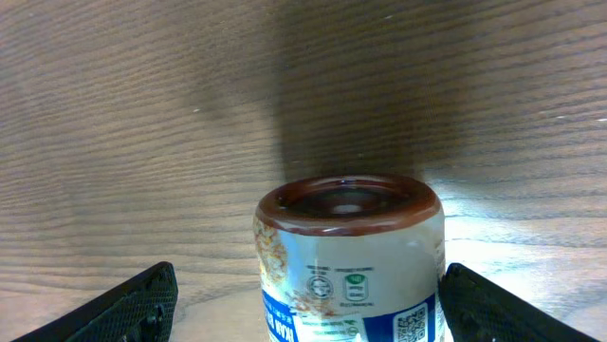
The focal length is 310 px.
Q1. the depth at pixel (490, 304) in cm? Number only.
A1. 7.1

Q2. Let me check the distance from pixel (515, 116) to pixel (583, 285). I need it in cm. Number only.
A2. 7.8

Q3. What's the distance between pixel (490, 304) and pixel (498, 199) in cm? Number only.
A3. 7.3

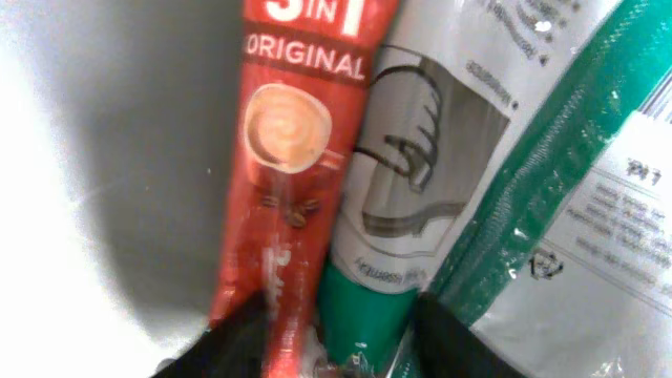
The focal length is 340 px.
Q4. the depth at pixel (298, 93) in cm? Number only.
A4. 7.9

Q5. Let me check the distance from pixel (246, 315) to pixel (419, 354). I need it in cm. Number only.
A5. 4.4

Q6. What's the distance between pixel (221, 328) and pixel (298, 93) in cm? Number only.
A6. 5.4

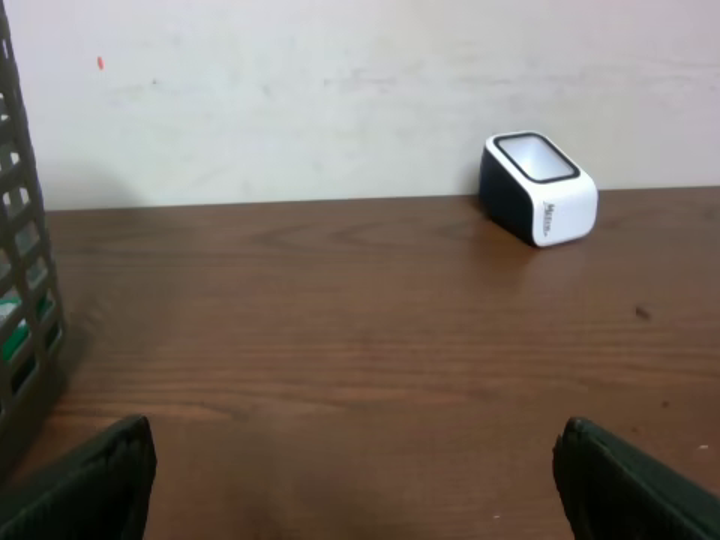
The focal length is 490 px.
Q7. the depth at pixel (510, 435) in cm? Number only.
A7. 30.2

Q8. Let me check the distance from pixel (510, 435) to pixel (260, 159). I need it in cm. Number only.
A8. 40.9

Q9. What's the distance between pixel (624, 449) and pixel (572, 134) in cm? Number only.
A9. 59.5

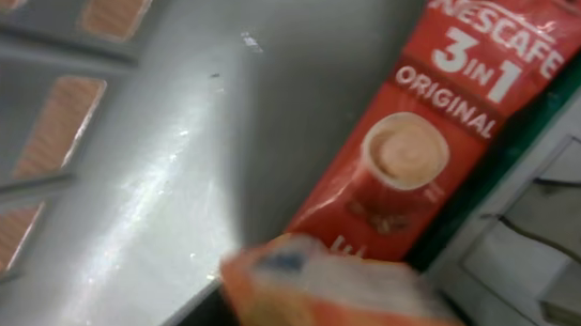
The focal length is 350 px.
Q10. the depth at pixel (260, 9) in cm? Number only.
A10. 9.2

Q11. Let me check the distance from pixel (398, 1) to pixel (272, 50). I need it in cm. Number only.
A11. 3.4

Q12. What's the distance between pixel (234, 220) and pixel (260, 9) in cm? Number only.
A12. 6.0

